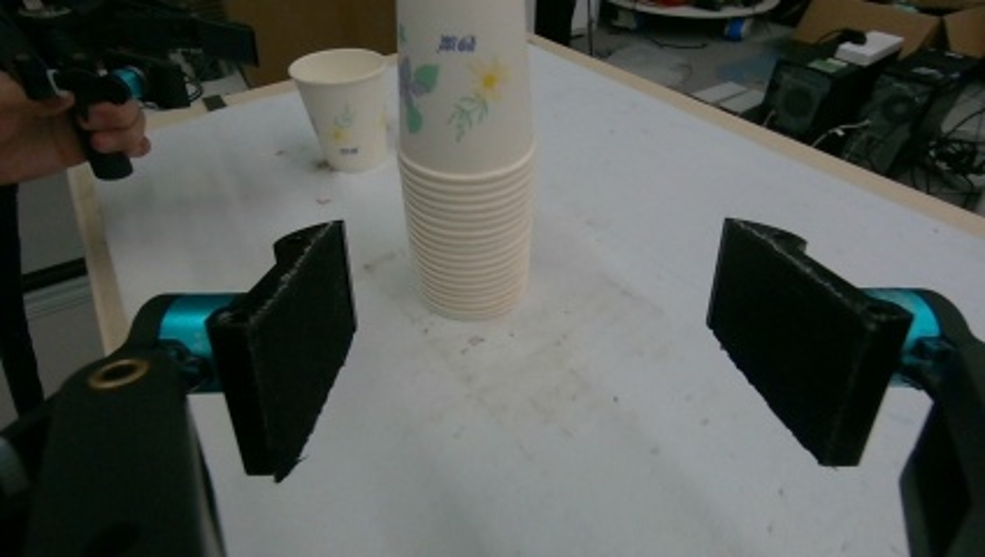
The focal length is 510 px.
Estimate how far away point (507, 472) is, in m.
0.232
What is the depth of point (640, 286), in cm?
32.1
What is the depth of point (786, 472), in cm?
23.1
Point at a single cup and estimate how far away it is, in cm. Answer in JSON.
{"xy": [342, 105], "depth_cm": 38.2}
